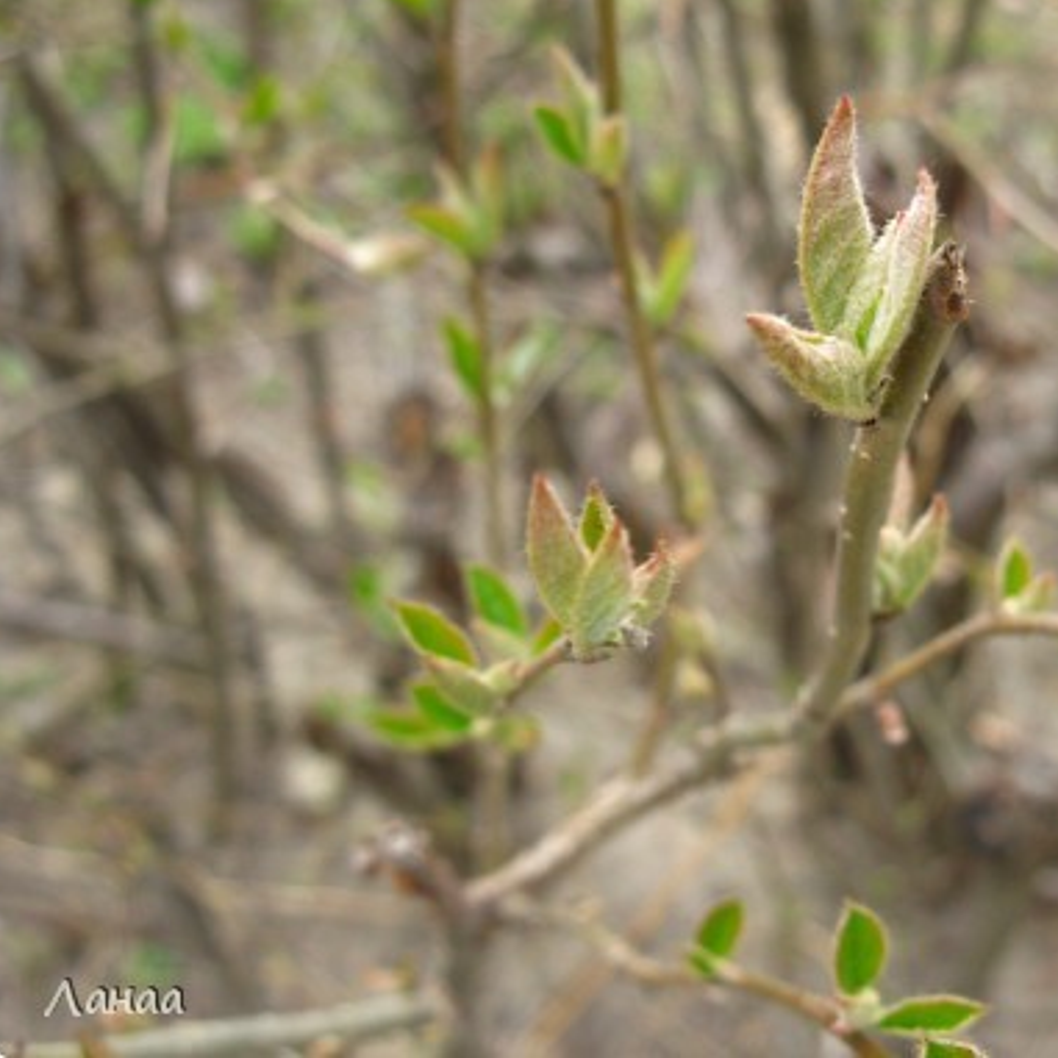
The span of the stem at 878,479 along its longest direction is 4.7 cm.
At its longest, the green leaf at 834,220 measures roughly 2.1 cm.
Width-wise, the green leaf at 834,220 comes in at 0.7 cm.
A grasp on the stem at 878,479 requires a jaw opening of about 0.4 cm.
